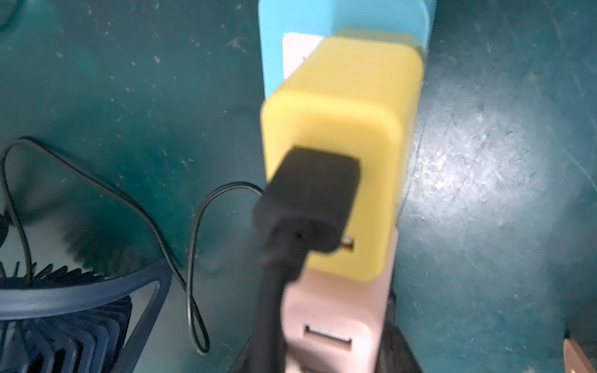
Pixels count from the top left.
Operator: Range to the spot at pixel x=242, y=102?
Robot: Roughly 15 cm
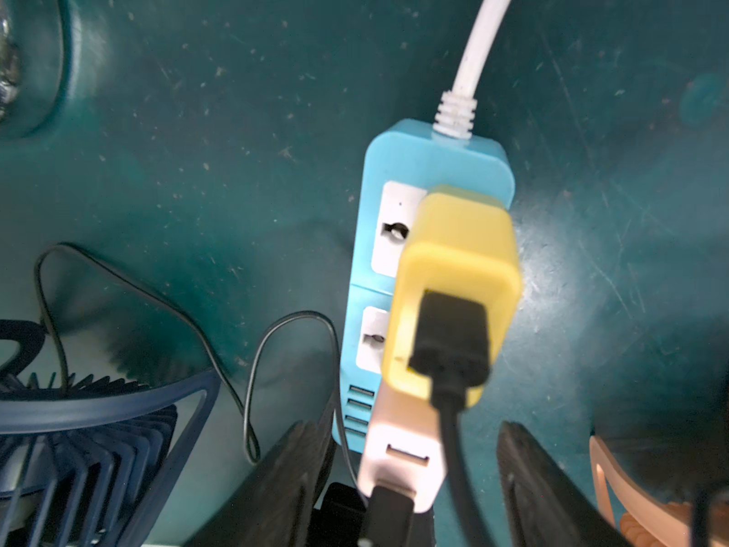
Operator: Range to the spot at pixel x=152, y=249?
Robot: Roughly 19 cm
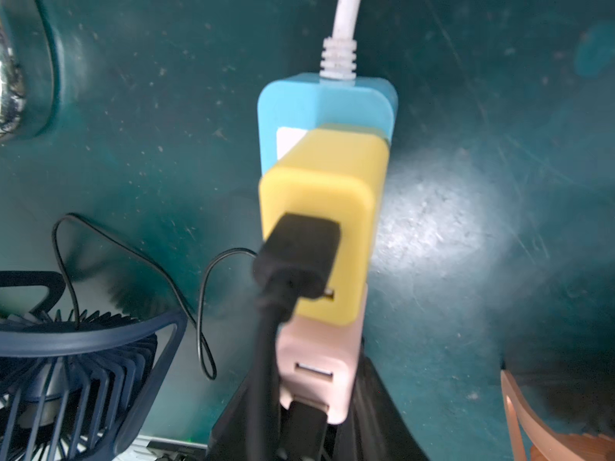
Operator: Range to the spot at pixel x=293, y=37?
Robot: Roughly 11 cm
